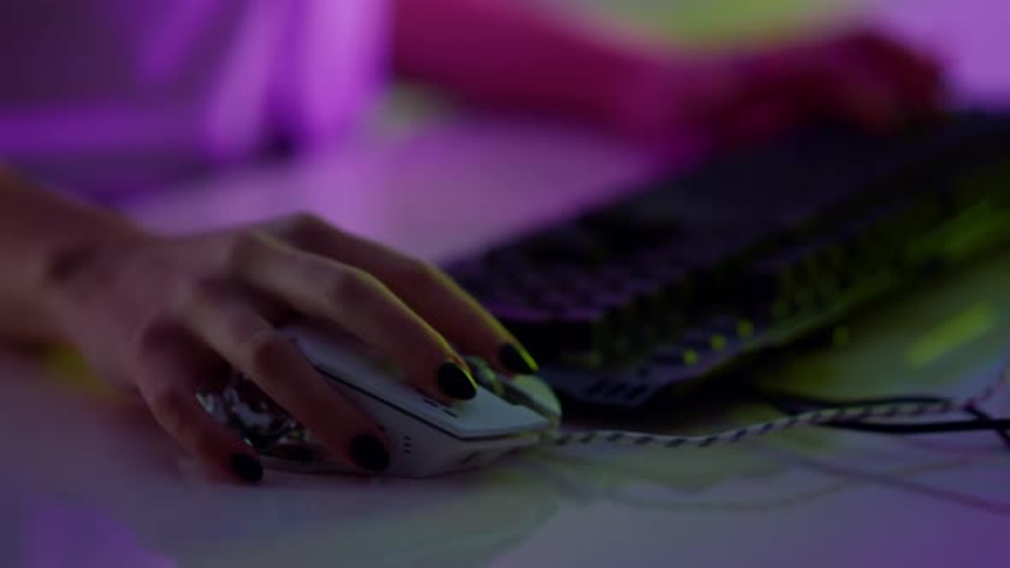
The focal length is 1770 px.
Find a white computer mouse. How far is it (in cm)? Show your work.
Position in the image: (392, 411)
Endpoints: (201, 401), (557, 421)
Size in the image = sqrt((557 - 201)^2 + (421 - 401)^2) = 357 px
Real size ≈ 11.5 cm
Distance = focal length * real size / size in the image = 1770 * 11.5 / 357 = 57.0 cm
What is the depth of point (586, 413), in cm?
60.4
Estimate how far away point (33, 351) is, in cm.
68.9
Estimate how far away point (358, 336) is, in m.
0.579
